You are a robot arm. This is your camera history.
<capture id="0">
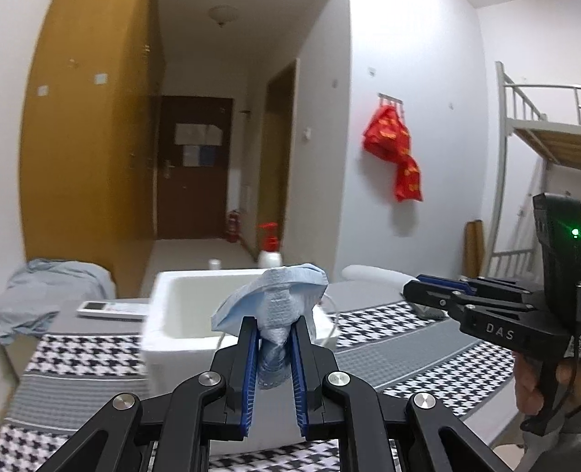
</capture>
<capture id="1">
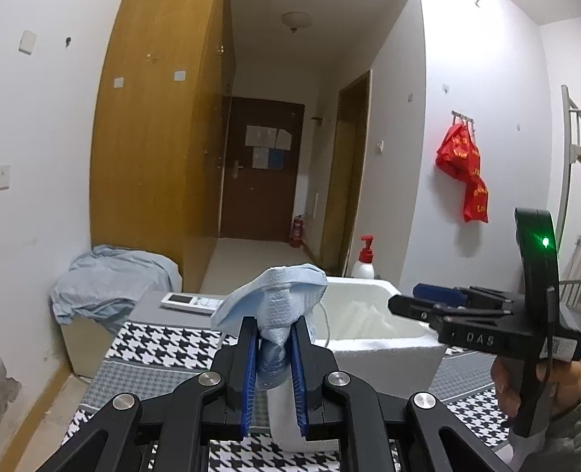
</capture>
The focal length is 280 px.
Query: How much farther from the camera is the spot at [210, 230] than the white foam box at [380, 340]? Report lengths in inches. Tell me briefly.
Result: 102.8 inches farther.
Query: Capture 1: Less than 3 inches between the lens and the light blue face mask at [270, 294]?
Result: No.
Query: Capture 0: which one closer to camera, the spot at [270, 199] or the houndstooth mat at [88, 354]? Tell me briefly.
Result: The closer one is the houndstooth mat at [88, 354].
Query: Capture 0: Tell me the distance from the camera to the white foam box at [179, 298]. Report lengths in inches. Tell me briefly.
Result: Depth: 13.2 inches.
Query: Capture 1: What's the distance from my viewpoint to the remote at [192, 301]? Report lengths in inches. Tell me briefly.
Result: Looks like 22.1 inches.
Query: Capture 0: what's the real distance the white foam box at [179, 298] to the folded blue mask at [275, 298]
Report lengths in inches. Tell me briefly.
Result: About 10.7 inches apart.
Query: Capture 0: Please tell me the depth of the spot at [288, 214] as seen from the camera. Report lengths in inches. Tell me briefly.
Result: Roughly 92.1 inches from the viewpoint.
